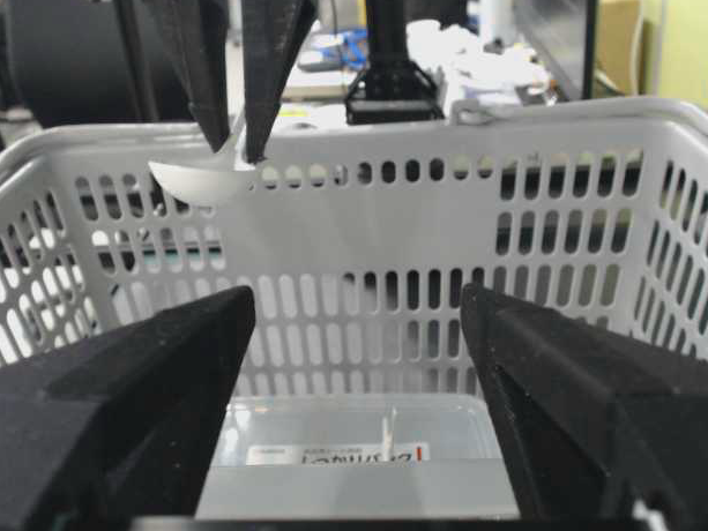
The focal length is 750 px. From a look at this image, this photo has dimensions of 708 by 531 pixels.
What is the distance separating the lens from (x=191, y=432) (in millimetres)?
125

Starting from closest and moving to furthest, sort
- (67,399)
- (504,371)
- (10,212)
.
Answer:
1. (67,399)
2. (504,371)
3. (10,212)

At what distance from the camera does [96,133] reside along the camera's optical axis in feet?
1.25

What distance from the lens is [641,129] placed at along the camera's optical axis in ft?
1.17

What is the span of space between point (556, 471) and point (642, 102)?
0.921 feet

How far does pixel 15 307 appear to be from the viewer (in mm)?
343

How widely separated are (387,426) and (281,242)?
121 millimetres

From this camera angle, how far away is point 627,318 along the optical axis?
405 millimetres

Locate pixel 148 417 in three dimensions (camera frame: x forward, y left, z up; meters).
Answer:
(0.099, 0.027, -0.020)

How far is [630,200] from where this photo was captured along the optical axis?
0.38 meters

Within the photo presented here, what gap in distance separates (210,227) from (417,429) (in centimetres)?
16.0

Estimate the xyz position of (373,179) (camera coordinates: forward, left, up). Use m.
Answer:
(0.368, -0.010, 0.042)

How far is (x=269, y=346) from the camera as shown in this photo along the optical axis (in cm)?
44.7

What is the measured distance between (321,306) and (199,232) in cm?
7.7

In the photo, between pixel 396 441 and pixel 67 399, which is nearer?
pixel 67 399

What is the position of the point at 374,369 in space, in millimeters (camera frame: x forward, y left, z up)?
(439, -12, -61)

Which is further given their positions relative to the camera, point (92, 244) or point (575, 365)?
point (92, 244)

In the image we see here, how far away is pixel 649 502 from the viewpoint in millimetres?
78

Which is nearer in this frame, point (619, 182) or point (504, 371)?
point (504, 371)

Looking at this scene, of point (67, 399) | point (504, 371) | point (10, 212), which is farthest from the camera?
point (10, 212)

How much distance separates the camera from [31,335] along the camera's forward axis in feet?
1.16

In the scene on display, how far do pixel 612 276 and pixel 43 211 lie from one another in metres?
0.30

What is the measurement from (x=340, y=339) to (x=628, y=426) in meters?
0.36
